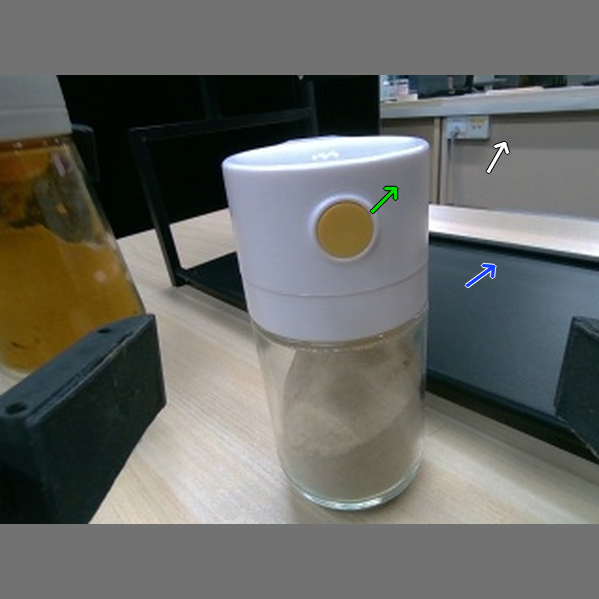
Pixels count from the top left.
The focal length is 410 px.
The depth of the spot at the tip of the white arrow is 138.3 cm.
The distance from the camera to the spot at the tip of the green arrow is 11.1 cm.
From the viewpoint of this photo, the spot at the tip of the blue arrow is 36.2 cm away.
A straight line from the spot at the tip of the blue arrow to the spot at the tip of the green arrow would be 29.3 cm long.
